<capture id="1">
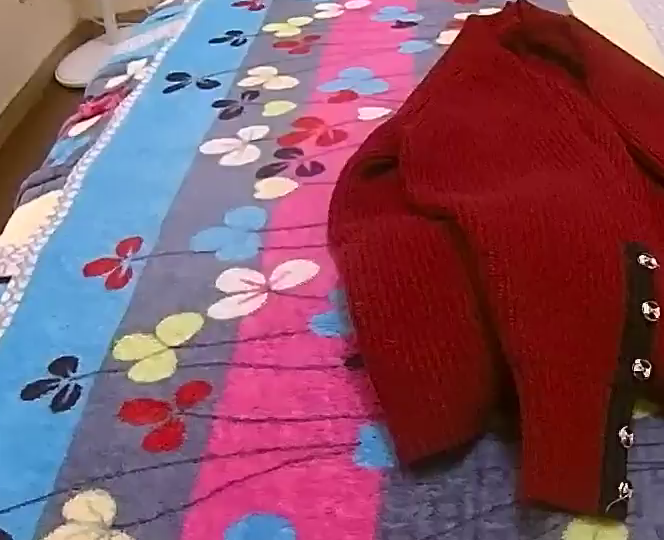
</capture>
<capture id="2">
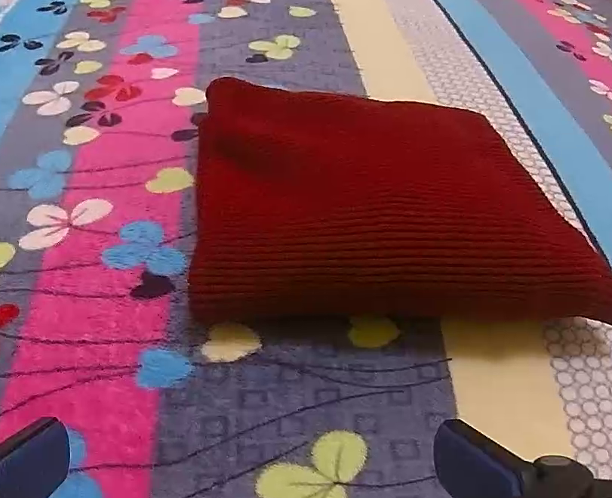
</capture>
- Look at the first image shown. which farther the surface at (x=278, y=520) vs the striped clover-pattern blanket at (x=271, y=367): the striped clover-pattern blanket at (x=271, y=367)
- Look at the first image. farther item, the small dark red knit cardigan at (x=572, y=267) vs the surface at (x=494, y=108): the surface at (x=494, y=108)
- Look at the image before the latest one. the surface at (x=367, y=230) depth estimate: 53.0 cm
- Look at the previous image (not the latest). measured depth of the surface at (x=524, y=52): 80.4 cm
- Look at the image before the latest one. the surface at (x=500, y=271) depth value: 44.8 cm
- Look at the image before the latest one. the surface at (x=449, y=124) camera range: 65.9 cm
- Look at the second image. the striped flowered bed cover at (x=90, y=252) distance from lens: 45.1 cm
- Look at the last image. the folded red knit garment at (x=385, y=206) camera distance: 40.4 cm
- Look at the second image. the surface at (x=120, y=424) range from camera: 35.1 cm
